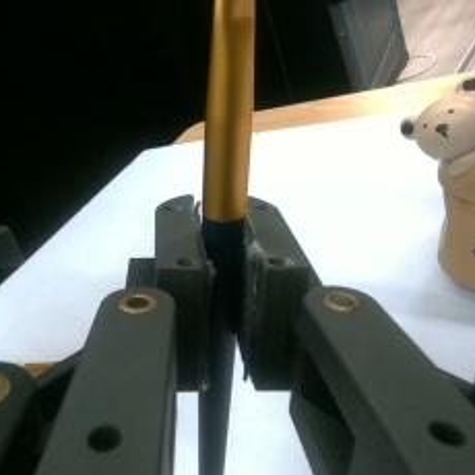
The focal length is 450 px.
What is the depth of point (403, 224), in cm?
28.5
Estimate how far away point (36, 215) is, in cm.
121.7
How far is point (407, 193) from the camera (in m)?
0.307
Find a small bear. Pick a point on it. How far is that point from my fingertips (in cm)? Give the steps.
Where the fingertips would meet: pixel (216, 273), depth ≈ 11.2 cm
Small bear: pixel (453, 135), depth ≈ 17.4 cm
Ahead = object depth - fingertip depth = 17.4 - 11.2 = 6.2 cm
Right of the fingertips ≈ 9.7 cm
Down from the fingertips ≈ -5.0 cm
Straight-line distance = sqrt(ahead^2 + right^2 + down^2) = sqrt(6.2^2 + 9.7^2 + (-5.0)^2) = 12.6 cm
